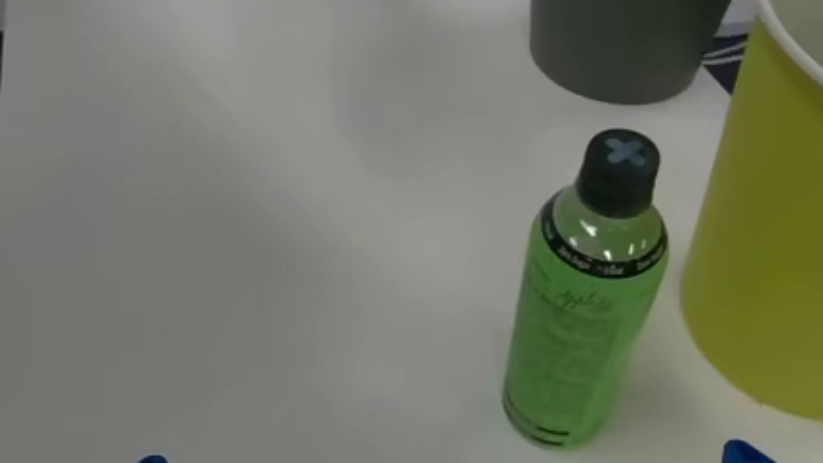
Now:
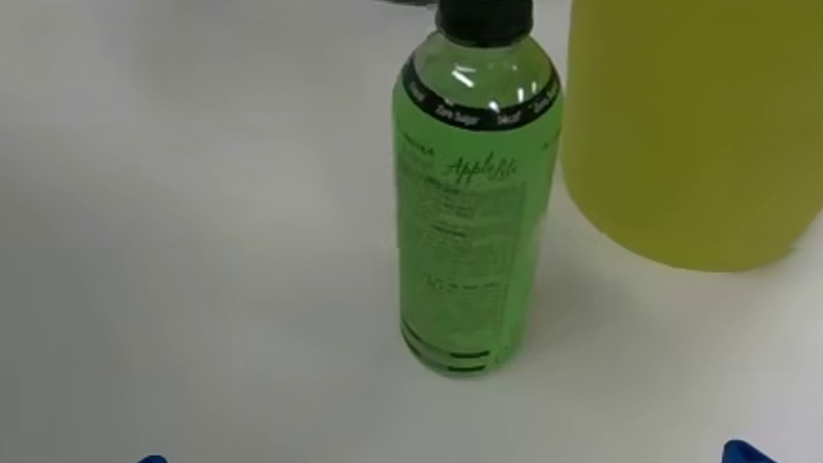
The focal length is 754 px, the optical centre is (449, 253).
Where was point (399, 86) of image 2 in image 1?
[538, 219]
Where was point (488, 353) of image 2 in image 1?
[568, 434]
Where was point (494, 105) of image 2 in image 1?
[608, 254]
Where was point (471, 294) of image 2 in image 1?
[561, 387]
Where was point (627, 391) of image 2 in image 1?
out of view
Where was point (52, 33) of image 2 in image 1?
[290, 66]
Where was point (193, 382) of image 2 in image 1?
[330, 389]
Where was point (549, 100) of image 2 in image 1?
[652, 261]
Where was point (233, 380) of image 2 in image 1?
[360, 396]
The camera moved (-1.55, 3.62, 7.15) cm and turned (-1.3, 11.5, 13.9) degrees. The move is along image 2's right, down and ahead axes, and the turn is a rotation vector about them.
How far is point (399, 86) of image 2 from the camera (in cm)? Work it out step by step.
In image 1: (538, 219)
Lens distortion: small
Corrected for the turn = (538, 219) rotated by (1.3, -11.5, -13.9) degrees = (375, 200)
Disparity in y = 200 - 86 = 114 px
Pixels from centre = 200 - 253 = -53 px
Depth = (focal length * move down - pixels from centre * move ahead) / disparity = (754 * 3.62 - (-53) * 7.15) / 114 = (2729.48 - (-378.95)) / 114 = 3108.43 / 114 = 27.3 cm
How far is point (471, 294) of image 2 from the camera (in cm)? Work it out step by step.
In image 1: (561, 387)
Lens distortion: small
Corrected for the turn = (561, 387) rotated by (1.3, -11.5, -13.9) degrees = (436, 356)
Disparity in y = 356 - 294 = 62 px
Pixels from centre = 356 - 253 = 103 px
Depth = (focal length * move down - pixels from centre * move ahead) / disparity = (754 * 3.62 - 103 * 7.15) / 62 = (2729.48 - 736.45) / 62 = 1993.03 / 62 = 32.1 cm
